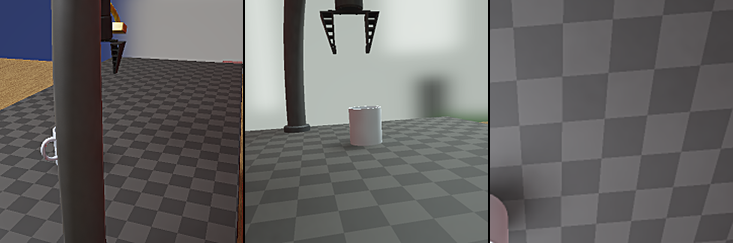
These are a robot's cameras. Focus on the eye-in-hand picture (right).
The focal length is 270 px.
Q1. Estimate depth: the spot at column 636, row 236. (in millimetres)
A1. 393 millimeters

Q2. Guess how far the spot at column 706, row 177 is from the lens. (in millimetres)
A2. 400 millimeters

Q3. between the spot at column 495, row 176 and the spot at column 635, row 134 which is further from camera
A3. The spot at column 635, row 134

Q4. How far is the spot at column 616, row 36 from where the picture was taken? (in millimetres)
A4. 309 millimeters

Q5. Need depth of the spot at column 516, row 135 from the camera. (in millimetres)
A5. 295 millimeters

